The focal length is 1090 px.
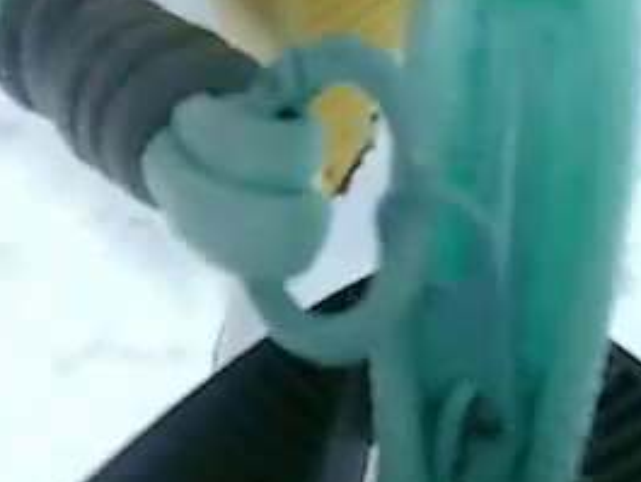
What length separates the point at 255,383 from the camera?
0.119 meters

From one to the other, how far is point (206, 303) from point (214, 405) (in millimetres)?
210

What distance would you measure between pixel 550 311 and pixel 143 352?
0.222 m

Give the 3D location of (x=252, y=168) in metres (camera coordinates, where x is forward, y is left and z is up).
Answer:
(0.113, 0.007, 0.007)

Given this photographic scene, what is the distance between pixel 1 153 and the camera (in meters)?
0.272

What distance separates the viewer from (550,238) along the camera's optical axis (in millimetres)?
106

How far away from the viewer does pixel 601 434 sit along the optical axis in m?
0.108

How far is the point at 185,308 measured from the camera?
0.320m

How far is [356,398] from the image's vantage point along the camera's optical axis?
118 mm

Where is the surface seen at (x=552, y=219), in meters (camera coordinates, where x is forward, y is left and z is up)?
(0.106, -0.023, 0.002)

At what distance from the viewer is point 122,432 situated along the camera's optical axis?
32.1 cm

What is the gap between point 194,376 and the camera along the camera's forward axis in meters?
0.331

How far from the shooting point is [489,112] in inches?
4.25

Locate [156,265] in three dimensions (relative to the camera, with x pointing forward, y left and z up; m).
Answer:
(0.309, 0.044, -0.006)
